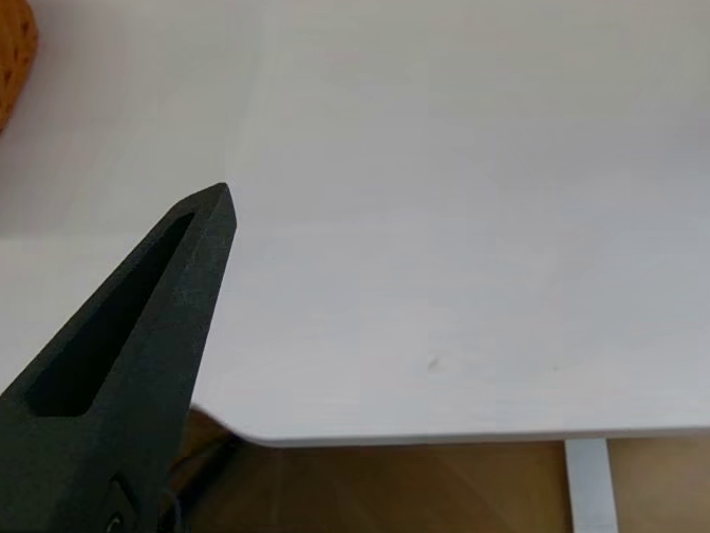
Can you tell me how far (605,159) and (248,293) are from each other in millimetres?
210

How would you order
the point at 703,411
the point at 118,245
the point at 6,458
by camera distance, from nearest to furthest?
the point at 6,458 → the point at 703,411 → the point at 118,245

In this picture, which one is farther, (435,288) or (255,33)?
(255,33)

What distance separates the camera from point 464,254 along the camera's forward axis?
357 mm

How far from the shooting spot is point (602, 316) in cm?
32.3

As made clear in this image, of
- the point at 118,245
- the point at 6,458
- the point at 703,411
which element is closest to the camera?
the point at 6,458

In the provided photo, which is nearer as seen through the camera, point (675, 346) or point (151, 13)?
point (675, 346)

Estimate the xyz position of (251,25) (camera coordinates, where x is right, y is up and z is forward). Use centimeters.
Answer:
(-7.2, 17.3, 49.0)

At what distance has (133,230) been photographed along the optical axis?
40.3 centimetres

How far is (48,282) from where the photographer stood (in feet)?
1.296

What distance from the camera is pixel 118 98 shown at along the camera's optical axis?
47.1 cm

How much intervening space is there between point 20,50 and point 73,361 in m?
0.467

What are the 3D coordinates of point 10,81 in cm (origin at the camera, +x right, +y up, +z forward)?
(-22.7, 12.4, 47.4)

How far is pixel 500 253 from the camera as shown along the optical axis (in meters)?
0.354

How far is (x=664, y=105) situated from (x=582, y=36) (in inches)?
3.09

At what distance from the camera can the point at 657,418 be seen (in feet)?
0.956

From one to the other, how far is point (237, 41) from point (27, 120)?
147 mm

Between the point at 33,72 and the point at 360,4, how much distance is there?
23.7cm

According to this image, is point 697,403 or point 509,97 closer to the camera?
point 697,403

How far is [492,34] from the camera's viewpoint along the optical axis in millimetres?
448

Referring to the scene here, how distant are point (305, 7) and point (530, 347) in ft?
1.017

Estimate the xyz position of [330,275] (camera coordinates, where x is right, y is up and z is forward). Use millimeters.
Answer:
(-12, -4, 363)

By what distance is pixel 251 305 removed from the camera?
1.179 feet
